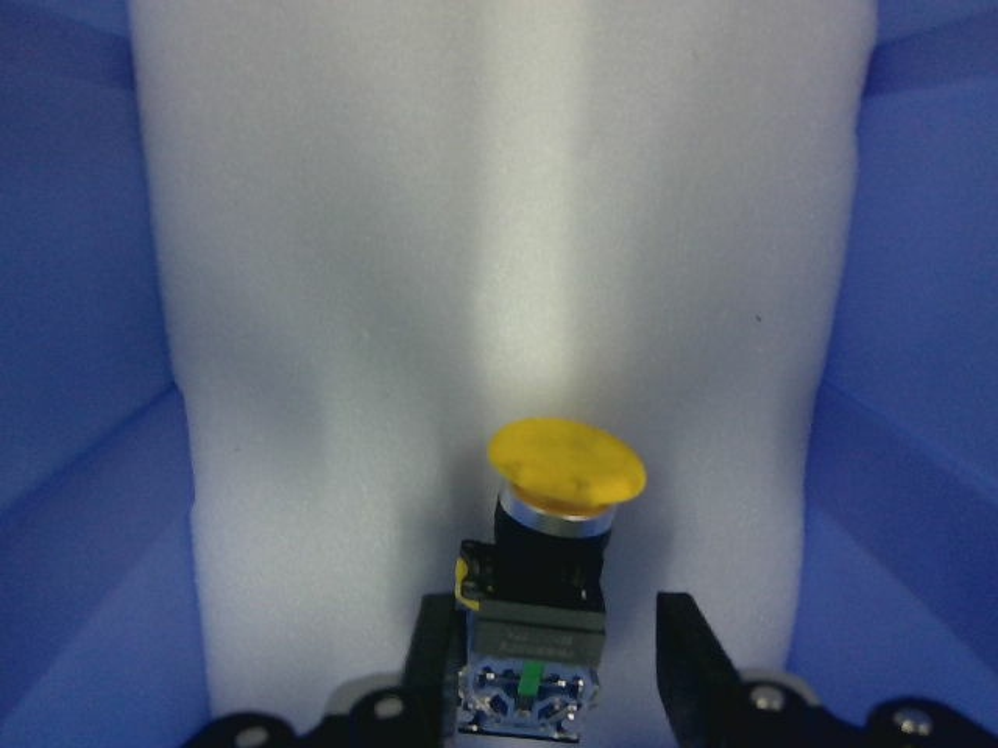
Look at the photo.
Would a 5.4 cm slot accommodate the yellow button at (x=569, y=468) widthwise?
yes

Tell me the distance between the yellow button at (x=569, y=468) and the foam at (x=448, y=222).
approx. 6.8 cm

